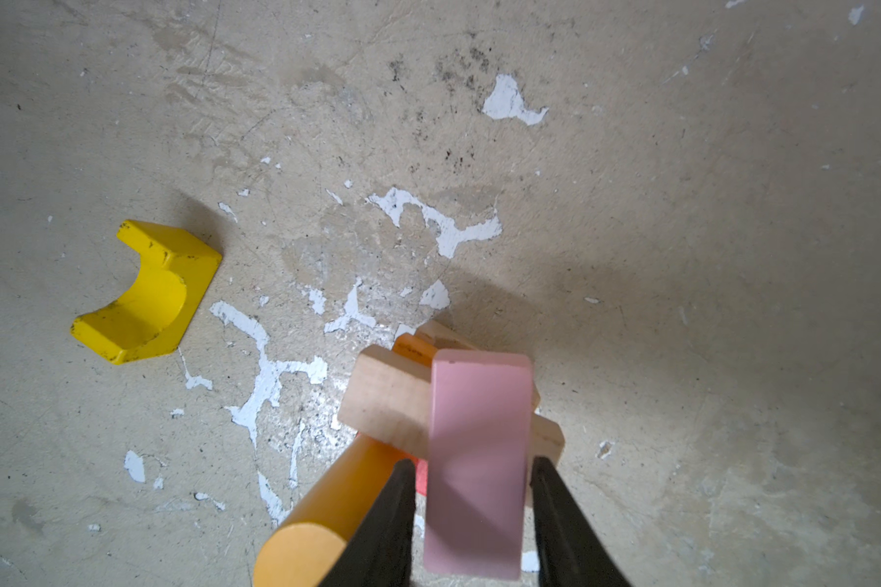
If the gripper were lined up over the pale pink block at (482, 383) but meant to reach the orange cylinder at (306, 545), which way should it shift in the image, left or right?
left
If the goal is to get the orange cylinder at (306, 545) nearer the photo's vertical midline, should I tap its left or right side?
left
